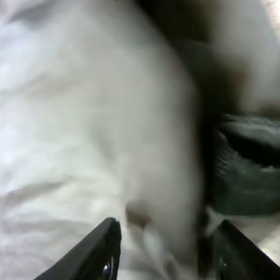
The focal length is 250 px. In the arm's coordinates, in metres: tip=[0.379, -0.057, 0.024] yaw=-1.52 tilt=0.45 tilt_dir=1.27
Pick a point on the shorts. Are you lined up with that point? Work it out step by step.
Shorts: pixel (35, 116)
Going straight down, the gripper lands at: (191, 194)
Error right in the image ≈ -0.105 m
Error up in the image ≈ 0.029 m
Image right, in the arm's axes = (cos(yaw), sin(yaw)) = (cos(-1.52), sin(-1.52)) = (0.051, -0.999)
Image up, in the arm's axes = (-sin(yaw), cos(yaw)) = (0.999, 0.051)
Move = error right × image right + error up × image up = -0.105 × (0.051, -0.999) + 0.029 × (0.999, 0.051) = (0.024, 0.106) m
Target = tip + move = (0.379, -0.057) + (0.024, 0.106) = (0.403, 0.049) m
Length of the move = √(0.024² + 0.106²) = 0.109 m
Lined up (within 0.02 m)? 0.109 ≥ 0.02, so no
